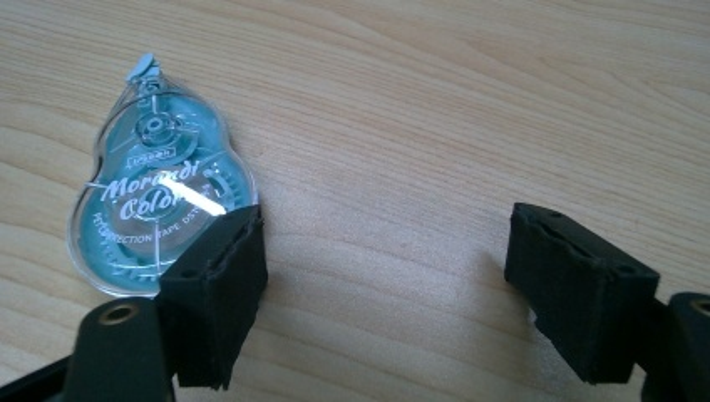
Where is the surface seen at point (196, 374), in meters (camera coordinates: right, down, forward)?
(-0.027, 0.029, 0.061)

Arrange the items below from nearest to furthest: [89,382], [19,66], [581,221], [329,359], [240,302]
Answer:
[89,382]
[240,302]
[329,359]
[581,221]
[19,66]

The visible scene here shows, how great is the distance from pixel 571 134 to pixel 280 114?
0.355 ft

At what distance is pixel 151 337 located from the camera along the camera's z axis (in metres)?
0.052

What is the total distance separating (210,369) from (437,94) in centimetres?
12.2

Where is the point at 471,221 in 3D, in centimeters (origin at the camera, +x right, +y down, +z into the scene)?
(3.7, 0.7, 11.6)

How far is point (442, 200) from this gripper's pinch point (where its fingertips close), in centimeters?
2.2

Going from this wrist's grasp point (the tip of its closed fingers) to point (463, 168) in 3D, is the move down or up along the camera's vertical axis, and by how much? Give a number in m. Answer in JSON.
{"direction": "up", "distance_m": 0.018}

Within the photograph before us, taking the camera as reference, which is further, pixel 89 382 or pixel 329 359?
pixel 329 359

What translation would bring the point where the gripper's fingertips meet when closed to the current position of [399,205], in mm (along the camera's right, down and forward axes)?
(6, -5, 6)

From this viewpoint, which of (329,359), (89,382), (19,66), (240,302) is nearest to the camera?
(89,382)

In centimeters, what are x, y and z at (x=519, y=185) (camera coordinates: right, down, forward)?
(5.6, -0.5, 12.3)

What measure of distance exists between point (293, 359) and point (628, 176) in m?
0.124

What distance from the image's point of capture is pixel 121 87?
0.477ft

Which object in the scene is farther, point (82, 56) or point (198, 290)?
point (82, 56)

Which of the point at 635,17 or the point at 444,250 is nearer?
the point at 444,250

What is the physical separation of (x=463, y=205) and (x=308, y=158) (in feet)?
0.179

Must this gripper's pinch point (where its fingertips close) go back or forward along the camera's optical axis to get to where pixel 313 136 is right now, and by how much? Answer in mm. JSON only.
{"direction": "forward", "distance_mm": 20}

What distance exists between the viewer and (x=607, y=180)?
124 mm

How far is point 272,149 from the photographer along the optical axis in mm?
130

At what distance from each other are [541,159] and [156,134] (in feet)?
0.423

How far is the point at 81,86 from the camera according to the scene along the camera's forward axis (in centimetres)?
14.6

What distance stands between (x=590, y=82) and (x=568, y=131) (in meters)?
0.030

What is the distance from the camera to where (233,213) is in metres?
0.086

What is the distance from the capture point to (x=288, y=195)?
0.120m

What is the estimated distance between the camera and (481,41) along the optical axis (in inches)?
6.26

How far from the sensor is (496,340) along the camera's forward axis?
98mm
